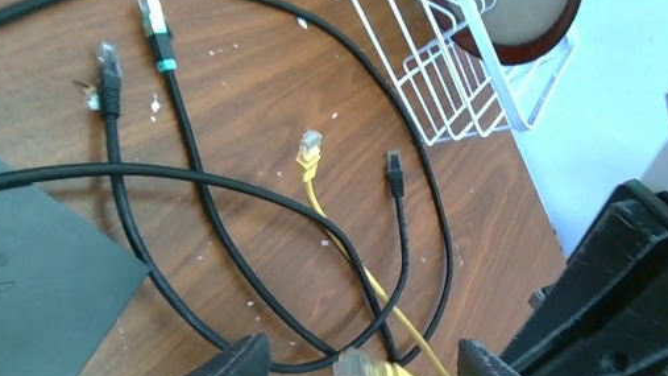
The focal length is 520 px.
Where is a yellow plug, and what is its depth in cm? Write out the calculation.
Pixel: (308, 156)
Opposite edges: (308, 129), (308, 181)
Apparent span = 181 - 129 = 52 px
Actual span: about 4.1 cm
Depth = focal length * actual span / apparent span = 520 * 4.1 / 52 = 41.0 cm
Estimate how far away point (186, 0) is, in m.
0.334
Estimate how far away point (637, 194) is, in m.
0.196
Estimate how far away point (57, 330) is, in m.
0.229
